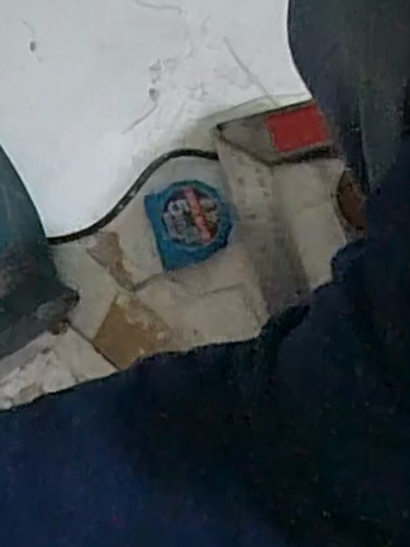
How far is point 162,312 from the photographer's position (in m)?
0.581

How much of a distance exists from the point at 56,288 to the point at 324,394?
27.2 cm

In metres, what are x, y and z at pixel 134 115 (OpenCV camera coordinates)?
(-0.057, -0.129, 0.600)

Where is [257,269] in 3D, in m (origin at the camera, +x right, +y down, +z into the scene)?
(0.040, -0.004, 0.587)

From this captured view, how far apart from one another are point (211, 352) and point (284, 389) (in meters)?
0.032

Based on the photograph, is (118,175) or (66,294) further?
(118,175)

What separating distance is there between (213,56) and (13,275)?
10.04 inches

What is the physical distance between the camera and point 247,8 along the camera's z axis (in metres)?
0.624

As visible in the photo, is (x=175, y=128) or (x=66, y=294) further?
(x=175, y=128)

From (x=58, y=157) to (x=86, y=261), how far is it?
0.087 m

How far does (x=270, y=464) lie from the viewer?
12.00 inches

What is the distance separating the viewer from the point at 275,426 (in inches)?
12.04

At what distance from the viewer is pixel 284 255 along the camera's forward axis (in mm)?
593

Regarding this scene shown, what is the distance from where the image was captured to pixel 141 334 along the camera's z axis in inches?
22.14

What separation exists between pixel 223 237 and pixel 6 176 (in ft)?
0.554

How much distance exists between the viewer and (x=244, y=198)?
594 mm

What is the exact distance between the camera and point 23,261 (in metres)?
0.517

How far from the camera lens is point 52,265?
1.761ft

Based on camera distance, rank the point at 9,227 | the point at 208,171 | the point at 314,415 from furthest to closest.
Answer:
1. the point at 208,171
2. the point at 9,227
3. the point at 314,415

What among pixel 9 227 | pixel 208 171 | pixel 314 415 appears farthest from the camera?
pixel 208 171

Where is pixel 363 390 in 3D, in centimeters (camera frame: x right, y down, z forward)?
(5.9, 4.3, 30.0)

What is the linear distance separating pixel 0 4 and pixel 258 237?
0.951 ft

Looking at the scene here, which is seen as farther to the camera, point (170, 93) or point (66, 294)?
point (170, 93)
